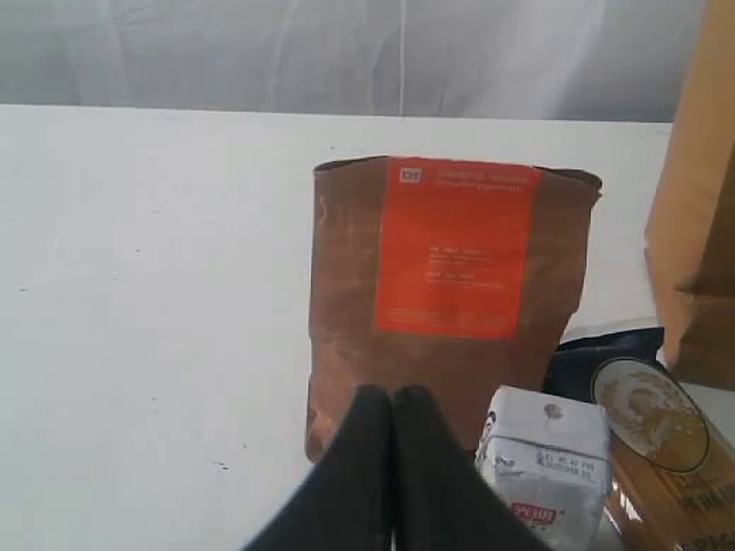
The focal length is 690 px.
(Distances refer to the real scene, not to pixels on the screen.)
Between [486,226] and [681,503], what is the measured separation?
0.164m

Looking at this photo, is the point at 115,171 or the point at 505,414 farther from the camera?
the point at 115,171

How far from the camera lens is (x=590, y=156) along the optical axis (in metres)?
0.684

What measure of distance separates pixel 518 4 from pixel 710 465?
53.2 centimetres

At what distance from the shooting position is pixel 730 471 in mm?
346

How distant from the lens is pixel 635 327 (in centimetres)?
46.1

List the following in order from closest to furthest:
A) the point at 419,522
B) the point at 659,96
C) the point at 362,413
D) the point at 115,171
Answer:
the point at 419,522, the point at 362,413, the point at 115,171, the point at 659,96

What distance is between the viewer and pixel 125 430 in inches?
15.21

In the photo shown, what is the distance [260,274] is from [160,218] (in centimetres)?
11.5

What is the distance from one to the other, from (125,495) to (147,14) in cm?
55.9

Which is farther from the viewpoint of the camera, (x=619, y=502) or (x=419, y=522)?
(x=619, y=502)

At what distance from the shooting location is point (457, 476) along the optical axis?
0.087m

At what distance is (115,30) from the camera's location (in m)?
0.754

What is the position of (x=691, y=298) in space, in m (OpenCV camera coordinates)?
(0.190, 0.014, 0.407)

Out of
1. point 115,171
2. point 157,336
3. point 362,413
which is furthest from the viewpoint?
point 115,171

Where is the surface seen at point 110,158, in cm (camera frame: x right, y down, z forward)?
(-23.5, -10.7, 64.3)

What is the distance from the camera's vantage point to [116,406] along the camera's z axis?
1.313ft

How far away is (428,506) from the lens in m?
0.081

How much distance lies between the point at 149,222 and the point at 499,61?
0.423 meters

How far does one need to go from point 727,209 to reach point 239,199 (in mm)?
376

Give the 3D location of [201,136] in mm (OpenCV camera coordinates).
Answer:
(-164, -138, 688)

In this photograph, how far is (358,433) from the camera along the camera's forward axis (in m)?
0.098

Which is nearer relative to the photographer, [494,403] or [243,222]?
[494,403]
